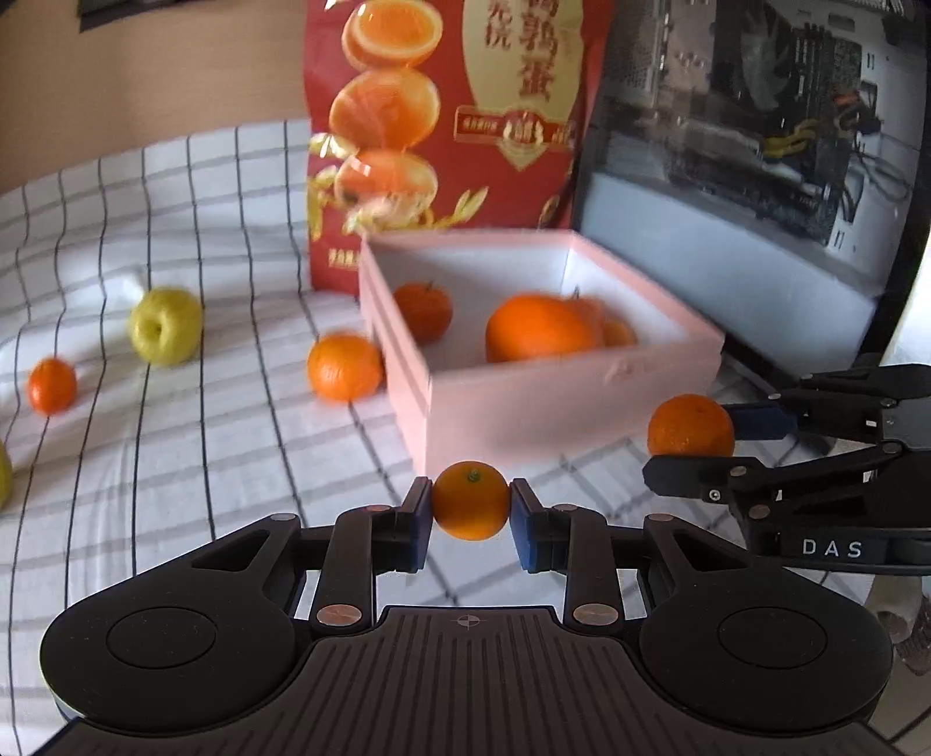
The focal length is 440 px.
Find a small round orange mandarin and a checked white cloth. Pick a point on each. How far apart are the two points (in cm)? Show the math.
Small round orange mandarin: at (470, 507), depth ~ 13.0 cm
Checked white cloth: at (174, 465), depth ~ 20.6 cm
Gap across the image ~ 16.9 cm
Depth gap = 20.6 - 13.0 = 7.6 cm
Straight-line distance = sqrt(gap across the image**2 + depth gap**2) = sqrt(16.9**2 + 7.6**2) = 18.5 cm
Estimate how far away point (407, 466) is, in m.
0.229
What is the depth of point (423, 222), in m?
0.341
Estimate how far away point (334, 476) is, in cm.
21.8
